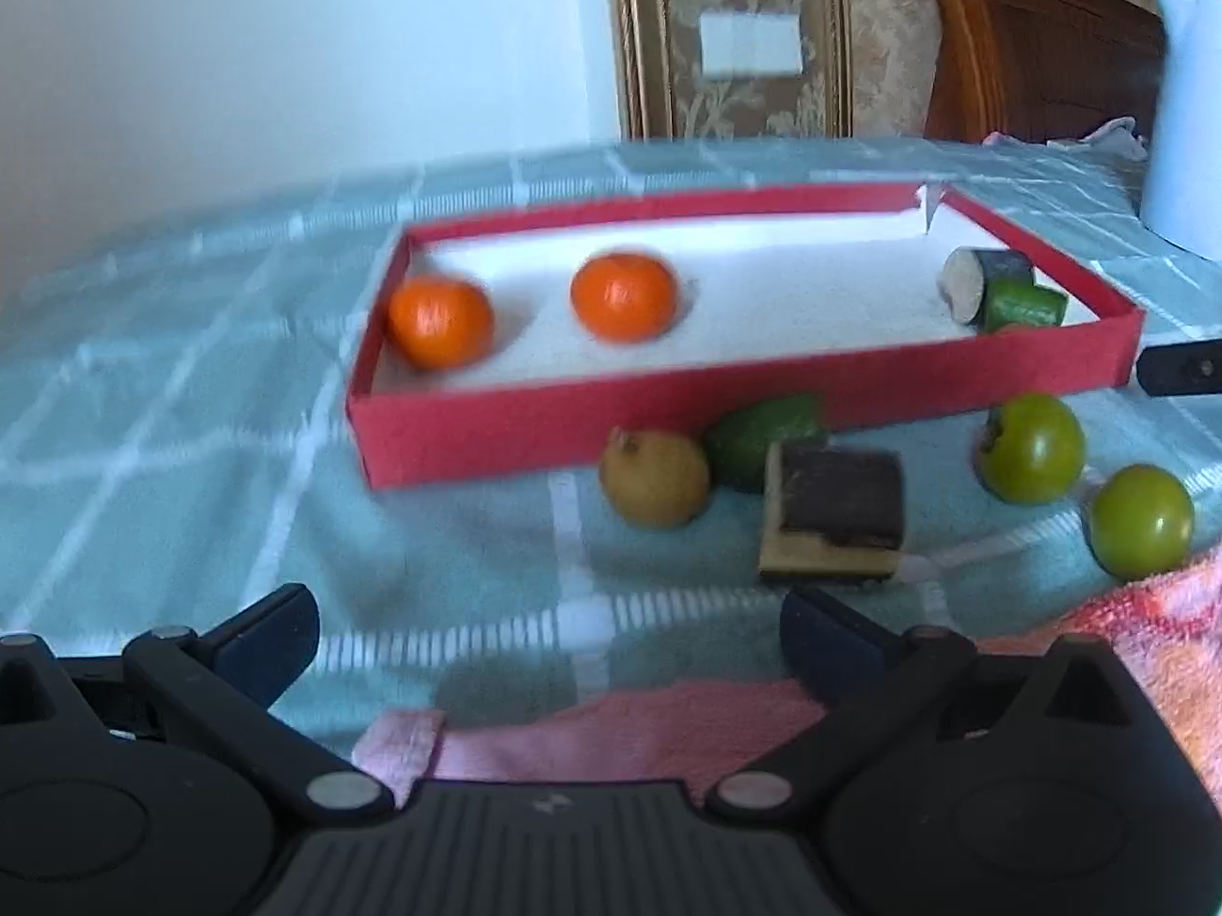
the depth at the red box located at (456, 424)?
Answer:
The red box located at (456, 424) sits about 0.206 meters away.
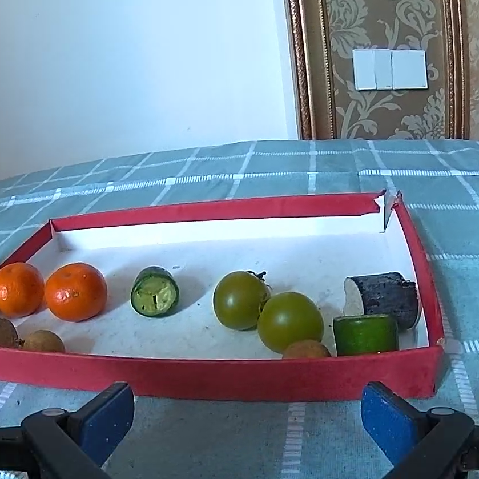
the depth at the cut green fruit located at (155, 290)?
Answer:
The cut green fruit located at (155, 290) sits about 0.274 meters away.
